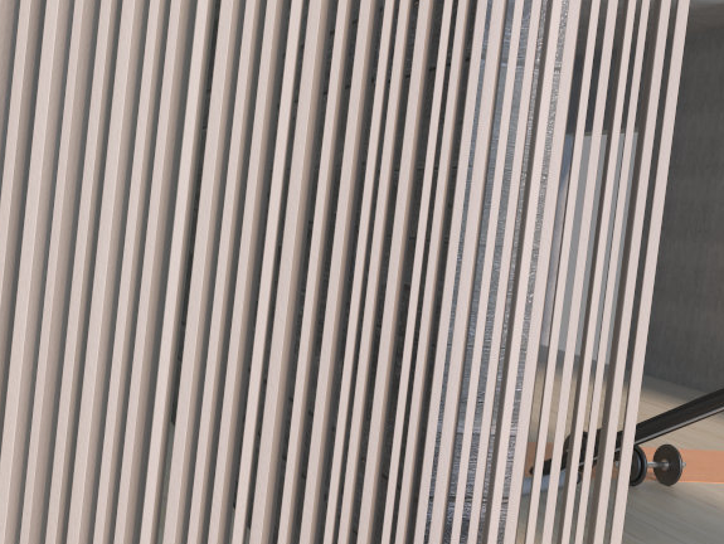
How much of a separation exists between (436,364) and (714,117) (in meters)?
7.51

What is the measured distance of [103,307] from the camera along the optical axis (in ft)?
4.61

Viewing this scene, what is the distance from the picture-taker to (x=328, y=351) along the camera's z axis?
150 centimetres

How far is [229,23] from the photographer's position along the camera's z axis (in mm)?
1424

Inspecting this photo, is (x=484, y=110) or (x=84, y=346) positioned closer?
(x=84, y=346)

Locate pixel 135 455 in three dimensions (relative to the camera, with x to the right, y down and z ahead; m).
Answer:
(-0.29, 0.23, 1.44)

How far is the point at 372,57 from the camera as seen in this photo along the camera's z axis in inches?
60.2

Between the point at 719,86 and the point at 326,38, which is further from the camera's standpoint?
the point at 719,86

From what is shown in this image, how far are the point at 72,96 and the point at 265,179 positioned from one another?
0.88 ft

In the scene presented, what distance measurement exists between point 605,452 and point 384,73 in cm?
65

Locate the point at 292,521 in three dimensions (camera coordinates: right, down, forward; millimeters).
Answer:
(-95, 342, 1531)

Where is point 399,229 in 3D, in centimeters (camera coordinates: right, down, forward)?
(5, -6, 152)

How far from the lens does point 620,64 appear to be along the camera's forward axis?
161cm

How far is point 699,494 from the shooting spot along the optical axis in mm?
4578

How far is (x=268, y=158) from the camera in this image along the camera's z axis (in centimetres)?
150

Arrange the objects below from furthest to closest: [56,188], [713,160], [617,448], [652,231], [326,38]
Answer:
[713,160] > [617,448] > [652,231] > [326,38] > [56,188]

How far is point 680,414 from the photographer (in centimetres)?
375

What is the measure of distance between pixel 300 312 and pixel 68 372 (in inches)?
65.6

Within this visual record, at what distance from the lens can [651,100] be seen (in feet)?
5.33

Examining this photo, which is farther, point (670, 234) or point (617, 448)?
point (670, 234)

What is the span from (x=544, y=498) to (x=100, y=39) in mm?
3207

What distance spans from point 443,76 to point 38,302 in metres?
0.61

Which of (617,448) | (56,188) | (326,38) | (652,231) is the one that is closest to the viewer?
(56,188)
